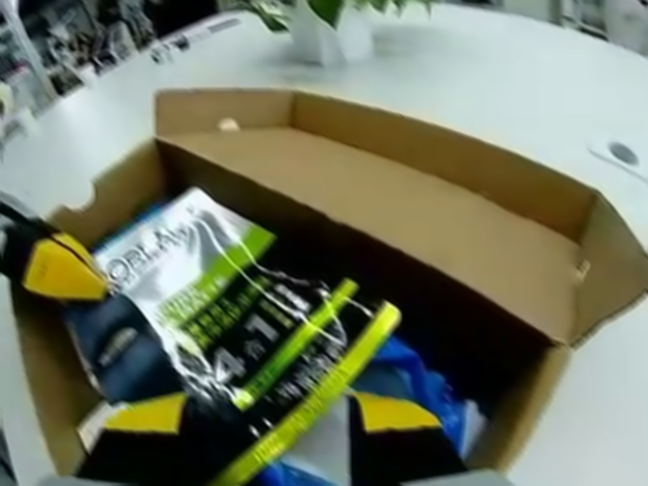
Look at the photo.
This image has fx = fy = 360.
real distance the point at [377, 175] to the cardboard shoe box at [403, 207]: 6.1cm.
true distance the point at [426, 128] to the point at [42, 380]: 30.0cm.
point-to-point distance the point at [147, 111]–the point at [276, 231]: 55.0cm.
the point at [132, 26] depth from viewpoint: 408.1cm.
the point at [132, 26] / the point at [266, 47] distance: 521.0cm.
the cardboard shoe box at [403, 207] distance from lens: 18.2cm.
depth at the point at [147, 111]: 57.8cm.
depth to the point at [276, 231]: 18.8cm.
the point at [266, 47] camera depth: 69.7cm.
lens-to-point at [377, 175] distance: 23.7cm.
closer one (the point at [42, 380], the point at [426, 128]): The point at [42, 380].
